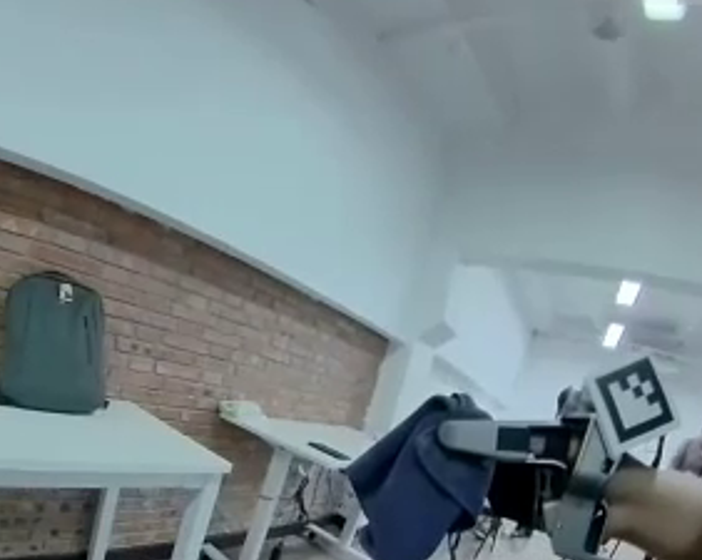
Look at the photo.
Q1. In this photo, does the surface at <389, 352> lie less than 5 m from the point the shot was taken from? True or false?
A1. True

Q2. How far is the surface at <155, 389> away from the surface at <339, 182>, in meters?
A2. 1.32

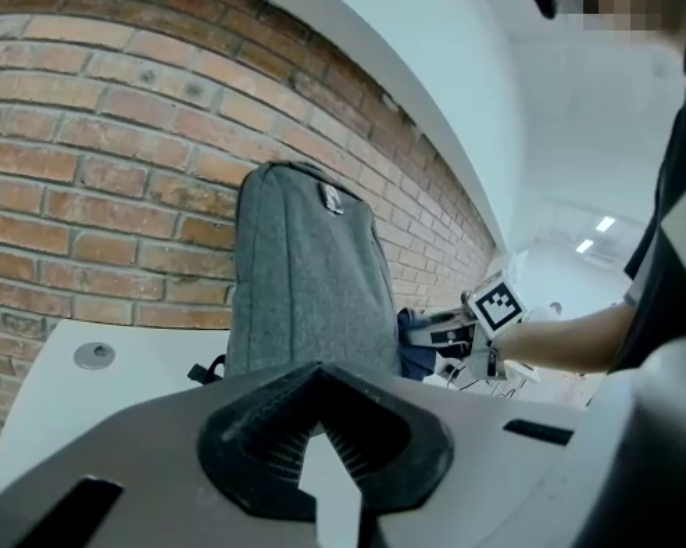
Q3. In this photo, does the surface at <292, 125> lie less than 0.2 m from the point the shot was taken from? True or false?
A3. False

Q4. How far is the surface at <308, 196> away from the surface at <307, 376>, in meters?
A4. 0.29

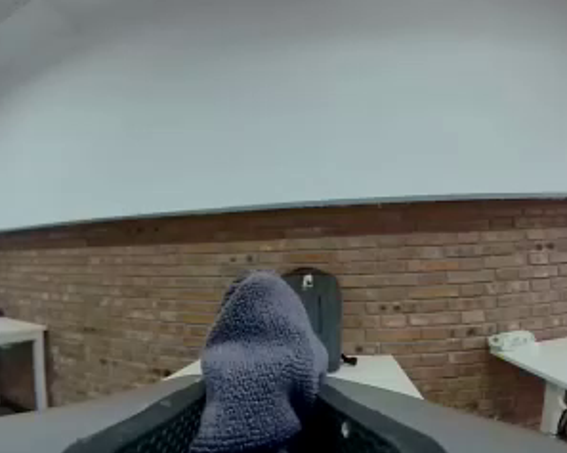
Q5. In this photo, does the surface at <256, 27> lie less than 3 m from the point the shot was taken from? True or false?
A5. True

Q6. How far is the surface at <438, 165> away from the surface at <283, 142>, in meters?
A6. 0.67

